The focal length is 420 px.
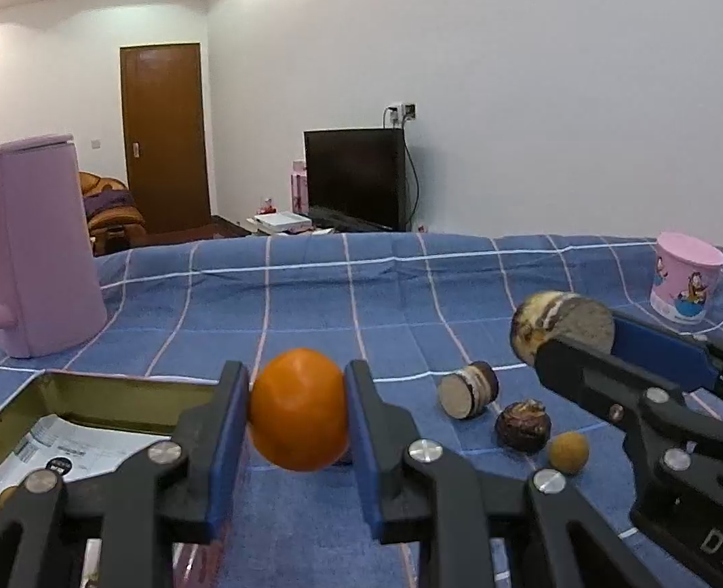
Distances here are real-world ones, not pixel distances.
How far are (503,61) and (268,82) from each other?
2.022 meters

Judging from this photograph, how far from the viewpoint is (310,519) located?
0.193 meters

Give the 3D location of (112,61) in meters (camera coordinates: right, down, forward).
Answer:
(-2.425, -2.346, 3.133)

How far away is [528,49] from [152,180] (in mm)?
3825

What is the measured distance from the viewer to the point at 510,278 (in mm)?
460

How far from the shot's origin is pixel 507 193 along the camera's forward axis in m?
1.404

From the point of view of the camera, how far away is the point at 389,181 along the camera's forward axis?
172.2 cm

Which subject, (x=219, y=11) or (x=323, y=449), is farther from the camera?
(x=219, y=11)

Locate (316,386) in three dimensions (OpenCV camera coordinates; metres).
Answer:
(-0.013, 0.026, 0.117)

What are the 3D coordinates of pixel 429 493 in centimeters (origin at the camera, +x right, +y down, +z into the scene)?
(1.4, 3.9, 7.4)

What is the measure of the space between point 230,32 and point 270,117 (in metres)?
1.234

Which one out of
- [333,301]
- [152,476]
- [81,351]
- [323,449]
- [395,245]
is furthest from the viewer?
[395,245]

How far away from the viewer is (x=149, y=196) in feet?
12.491

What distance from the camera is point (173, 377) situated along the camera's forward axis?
0.307 metres

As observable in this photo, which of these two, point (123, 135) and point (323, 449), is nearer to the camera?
point (323, 449)

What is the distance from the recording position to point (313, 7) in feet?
6.648

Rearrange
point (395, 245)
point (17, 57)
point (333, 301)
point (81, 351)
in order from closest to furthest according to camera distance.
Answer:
point (81, 351)
point (333, 301)
point (395, 245)
point (17, 57)

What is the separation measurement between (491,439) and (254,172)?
332.4cm

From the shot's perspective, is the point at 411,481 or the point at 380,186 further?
the point at 380,186

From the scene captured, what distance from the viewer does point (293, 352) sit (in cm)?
12.8

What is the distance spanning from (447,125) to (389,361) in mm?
1439

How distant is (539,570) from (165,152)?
4.514m

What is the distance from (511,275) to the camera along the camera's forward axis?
0.462 meters
